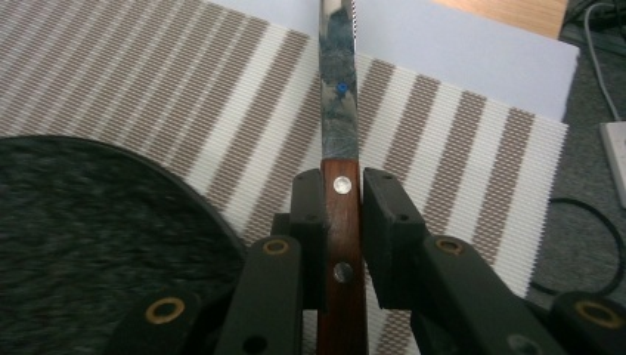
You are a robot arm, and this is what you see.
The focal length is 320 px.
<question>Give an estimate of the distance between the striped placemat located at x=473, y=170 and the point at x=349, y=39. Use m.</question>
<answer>0.081 meters</answer>
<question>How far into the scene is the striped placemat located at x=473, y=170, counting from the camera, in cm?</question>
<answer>14.1 centimeters</answer>
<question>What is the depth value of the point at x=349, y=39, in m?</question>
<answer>0.107 meters</answer>
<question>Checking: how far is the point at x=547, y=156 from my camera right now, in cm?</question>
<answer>14.3 centimeters</answer>
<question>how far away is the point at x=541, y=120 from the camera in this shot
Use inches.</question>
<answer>5.8 inches</answer>
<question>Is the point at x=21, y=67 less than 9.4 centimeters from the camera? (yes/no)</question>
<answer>No</answer>
